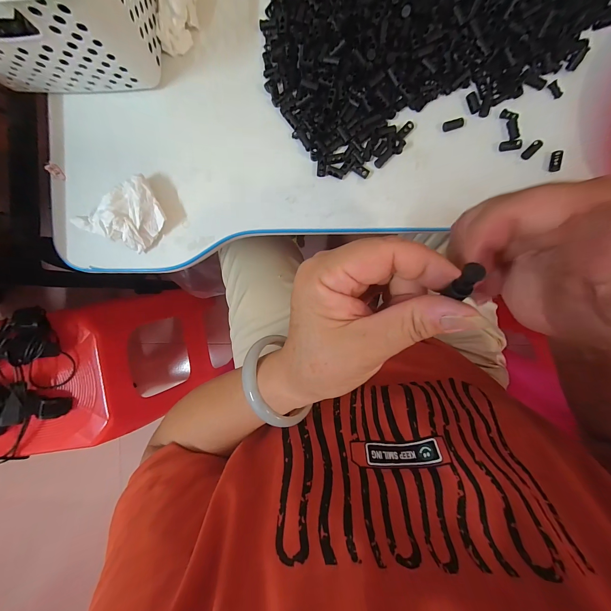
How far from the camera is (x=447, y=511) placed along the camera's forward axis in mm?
183

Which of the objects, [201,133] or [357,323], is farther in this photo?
[201,133]

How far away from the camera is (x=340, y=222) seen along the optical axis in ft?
0.947

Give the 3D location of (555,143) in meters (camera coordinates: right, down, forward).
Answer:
(0.253, -0.164, 0.275)

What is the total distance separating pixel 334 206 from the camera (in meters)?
0.289

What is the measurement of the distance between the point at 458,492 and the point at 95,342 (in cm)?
59.4

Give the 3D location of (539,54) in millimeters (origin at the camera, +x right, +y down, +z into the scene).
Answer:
(230, -246, 267)

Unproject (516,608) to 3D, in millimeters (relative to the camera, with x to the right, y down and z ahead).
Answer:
(110, 159, 142)

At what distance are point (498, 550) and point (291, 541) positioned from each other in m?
0.124

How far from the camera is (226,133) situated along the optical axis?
297 mm

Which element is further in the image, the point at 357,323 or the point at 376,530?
the point at 376,530

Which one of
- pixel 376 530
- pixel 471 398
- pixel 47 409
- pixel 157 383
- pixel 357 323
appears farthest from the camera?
pixel 157 383

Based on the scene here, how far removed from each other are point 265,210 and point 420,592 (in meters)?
0.320

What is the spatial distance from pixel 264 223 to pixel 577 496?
33.6cm

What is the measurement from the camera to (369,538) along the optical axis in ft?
0.567

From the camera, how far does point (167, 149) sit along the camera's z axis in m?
0.302

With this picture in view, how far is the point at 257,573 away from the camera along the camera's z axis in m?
0.161

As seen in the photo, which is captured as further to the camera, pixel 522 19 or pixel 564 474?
pixel 522 19

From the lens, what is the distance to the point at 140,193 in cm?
27.3

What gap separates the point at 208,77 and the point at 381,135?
0.644ft

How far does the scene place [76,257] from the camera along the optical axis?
0.307 metres

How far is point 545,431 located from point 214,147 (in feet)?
1.376

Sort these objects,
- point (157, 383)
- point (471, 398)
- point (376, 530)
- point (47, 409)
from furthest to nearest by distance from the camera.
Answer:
point (157, 383)
point (47, 409)
point (471, 398)
point (376, 530)
